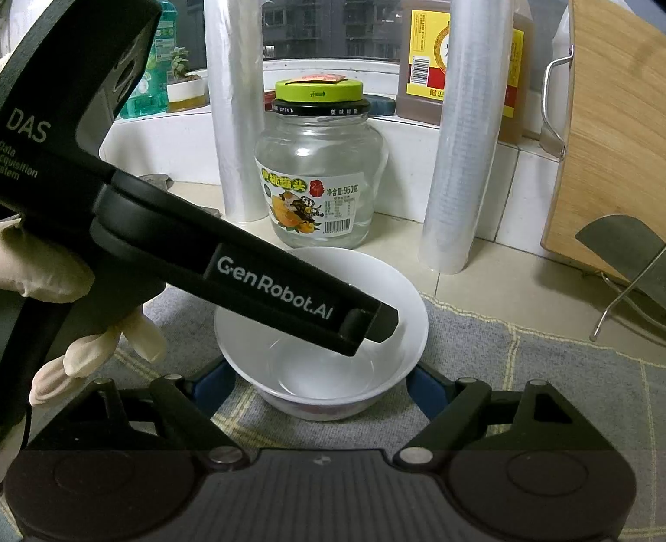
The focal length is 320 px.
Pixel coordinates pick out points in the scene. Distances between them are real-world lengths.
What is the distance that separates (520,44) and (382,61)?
200mm

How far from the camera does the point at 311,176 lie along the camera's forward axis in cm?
23.1

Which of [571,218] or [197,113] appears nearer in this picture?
[571,218]

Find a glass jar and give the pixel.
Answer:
[320,175]

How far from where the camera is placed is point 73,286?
0.070 meters

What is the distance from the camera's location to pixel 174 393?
79 mm

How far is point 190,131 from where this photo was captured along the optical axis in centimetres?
38.6

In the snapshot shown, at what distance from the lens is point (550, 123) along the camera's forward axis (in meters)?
0.186

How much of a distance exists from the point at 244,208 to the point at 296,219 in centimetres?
8.9

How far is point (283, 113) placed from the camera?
22.5cm

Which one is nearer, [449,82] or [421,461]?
[421,461]

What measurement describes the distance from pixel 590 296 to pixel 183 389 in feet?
1.144

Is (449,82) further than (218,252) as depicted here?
Yes

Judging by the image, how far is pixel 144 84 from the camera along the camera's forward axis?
384 mm

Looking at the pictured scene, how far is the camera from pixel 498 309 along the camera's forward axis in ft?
0.772

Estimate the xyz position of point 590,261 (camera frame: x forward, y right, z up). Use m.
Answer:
(0.195, 0.204, 0.010)

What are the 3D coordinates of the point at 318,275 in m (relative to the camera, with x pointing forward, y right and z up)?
(0.079, -0.004, -0.001)

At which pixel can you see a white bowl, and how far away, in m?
(289, 370), 0.175 m

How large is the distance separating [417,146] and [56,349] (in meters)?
0.318
